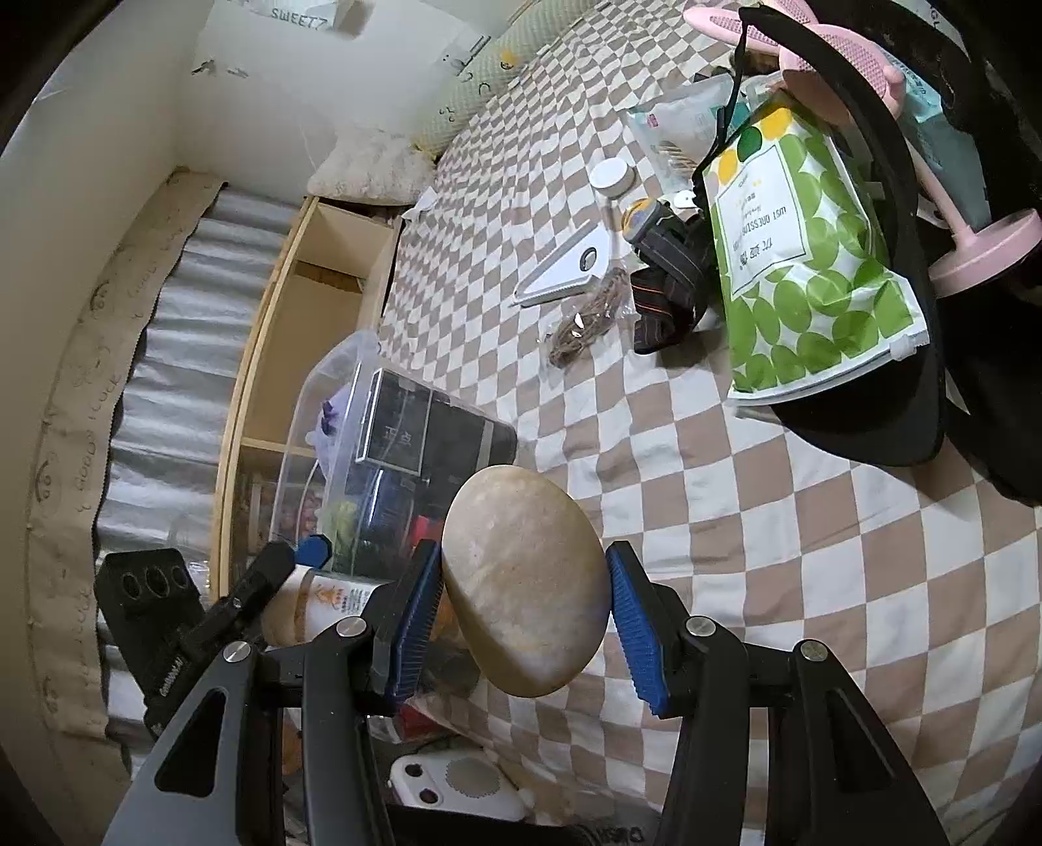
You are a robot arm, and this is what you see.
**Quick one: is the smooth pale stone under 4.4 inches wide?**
Yes.

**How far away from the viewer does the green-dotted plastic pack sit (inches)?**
5.2

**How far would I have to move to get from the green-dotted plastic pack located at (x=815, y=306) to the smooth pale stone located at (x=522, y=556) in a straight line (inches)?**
6.2

